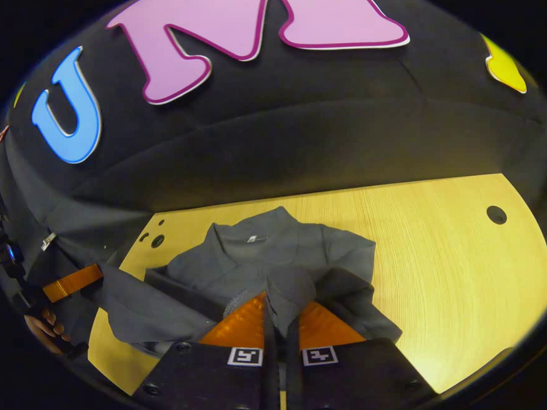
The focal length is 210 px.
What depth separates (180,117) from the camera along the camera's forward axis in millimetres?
252

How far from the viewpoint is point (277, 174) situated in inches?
14.96

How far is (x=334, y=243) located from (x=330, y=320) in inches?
8.19

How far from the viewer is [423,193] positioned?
329 mm

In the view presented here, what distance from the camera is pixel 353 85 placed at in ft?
0.634

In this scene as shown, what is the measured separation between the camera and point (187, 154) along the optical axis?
1.079 feet

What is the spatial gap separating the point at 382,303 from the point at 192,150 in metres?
0.403

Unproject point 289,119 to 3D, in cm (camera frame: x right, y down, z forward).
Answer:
(2.2, -13.5, 25.5)

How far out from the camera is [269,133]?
0.927ft

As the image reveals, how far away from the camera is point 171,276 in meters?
0.356

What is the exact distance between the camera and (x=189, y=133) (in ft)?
0.931

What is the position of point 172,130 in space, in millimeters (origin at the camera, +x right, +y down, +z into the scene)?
(-163, -137, 275)

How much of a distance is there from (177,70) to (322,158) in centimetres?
27.5

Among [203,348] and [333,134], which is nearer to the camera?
[203,348]

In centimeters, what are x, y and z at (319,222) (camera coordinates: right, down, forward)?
(8.8, 3.8, 37.4)

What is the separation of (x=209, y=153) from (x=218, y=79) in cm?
15.6

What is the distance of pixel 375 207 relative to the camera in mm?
353

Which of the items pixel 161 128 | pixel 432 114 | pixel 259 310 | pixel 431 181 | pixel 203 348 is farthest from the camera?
pixel 431 181

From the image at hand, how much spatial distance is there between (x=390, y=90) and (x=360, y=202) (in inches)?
9.86

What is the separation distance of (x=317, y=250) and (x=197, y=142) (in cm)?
28.2

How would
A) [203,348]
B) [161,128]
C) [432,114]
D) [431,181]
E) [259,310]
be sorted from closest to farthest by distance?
[203,348]
[259,310]
[432,114]
[161,128]
[431,181]

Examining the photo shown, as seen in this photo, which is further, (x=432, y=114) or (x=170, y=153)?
(x=170, y=153)

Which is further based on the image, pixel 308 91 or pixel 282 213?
pixel 282 213
